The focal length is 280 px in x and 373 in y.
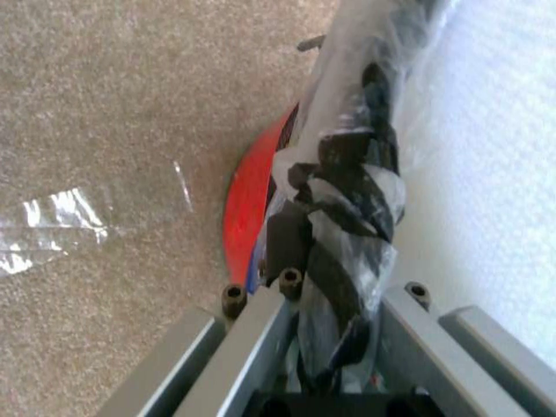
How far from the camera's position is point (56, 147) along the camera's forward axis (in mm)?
249

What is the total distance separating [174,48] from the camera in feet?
0.940

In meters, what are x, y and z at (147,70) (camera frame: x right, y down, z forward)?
(-0.128, -0.102, 0.277)

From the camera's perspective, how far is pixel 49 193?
248 millimetres

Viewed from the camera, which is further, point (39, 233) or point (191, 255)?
point (191, 255)

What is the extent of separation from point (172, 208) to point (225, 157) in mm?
70

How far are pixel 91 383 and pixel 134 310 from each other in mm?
66

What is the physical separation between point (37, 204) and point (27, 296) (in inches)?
2.51

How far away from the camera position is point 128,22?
0.880 feet

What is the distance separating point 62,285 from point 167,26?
0.702 feet

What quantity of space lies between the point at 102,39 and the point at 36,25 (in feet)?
0.158

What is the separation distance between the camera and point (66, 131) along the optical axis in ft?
0.823

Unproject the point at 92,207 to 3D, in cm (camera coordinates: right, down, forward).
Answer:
(-17.4, -0.1, 26.4)

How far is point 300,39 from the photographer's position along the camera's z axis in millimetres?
348

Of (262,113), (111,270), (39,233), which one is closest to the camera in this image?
(39,233)

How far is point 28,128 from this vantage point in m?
0.240

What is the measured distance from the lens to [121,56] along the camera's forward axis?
0.876ft

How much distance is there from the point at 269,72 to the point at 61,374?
318 millimetres

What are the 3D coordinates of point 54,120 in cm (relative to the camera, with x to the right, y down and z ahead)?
(-19.7, -5.9, 24.7)

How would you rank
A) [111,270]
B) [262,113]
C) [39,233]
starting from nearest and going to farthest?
[39,233]
[111,270]
[262,113]

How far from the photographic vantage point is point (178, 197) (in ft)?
0.974

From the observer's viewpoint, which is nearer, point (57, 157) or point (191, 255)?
point (57, 157)

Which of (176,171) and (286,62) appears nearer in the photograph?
(176,171)
